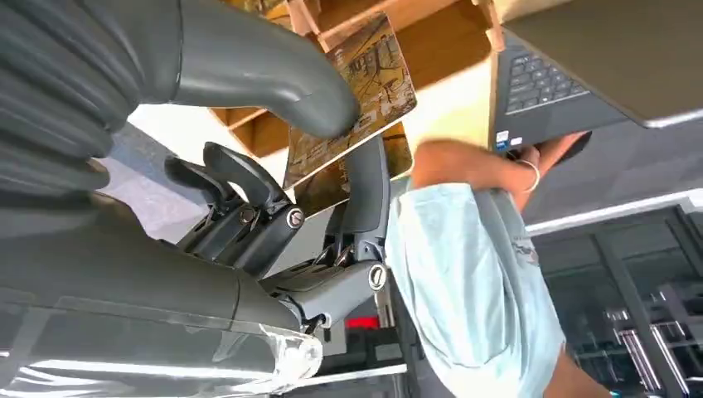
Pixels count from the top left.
how much further is the surface at (514, 191) than the surface at (448, 50) from the cam
Options: 36.9 centimeters | 52.2 centimeters | 74.0 centimeters

36.9 centimeters

What is the distance between the camera and the surface at (278, 133)?
Options: 29.5 centimeters | 51.1 centimeters

29.5 centimeters

Let me know the depth of the surface at (534, 125).
Options: 124.8 centimeters | 53.5 centimeters | 81.7 centimeters | 35.0 centimeters

53.5 centimeters

How much farther from the camera is the surface at (538, 95) than the surface at (259, 136)?
Options: 7.5 centimeters | 25.2 centimeters | 16.8 centimeters | 11.3 centimeters

16.8 centimeters

I want to know how far the surface at (259, 136) is from the surface at (534, 125).
Options: 42.4 centimeters | 14.3 centimeters | 24.6 centimeters | 73.2 centimeters

42.4 centimeters

How far are the surface at (475, 159) and the surface at (448, 50) from each other?
Options: 35.8 centimeters | 72.0 centimeters

35.8 centimeters

Find the depth of the surface at (475, 159).
Options: 58.2 centimeters | 37.6 centimeters

58.2 centimeters

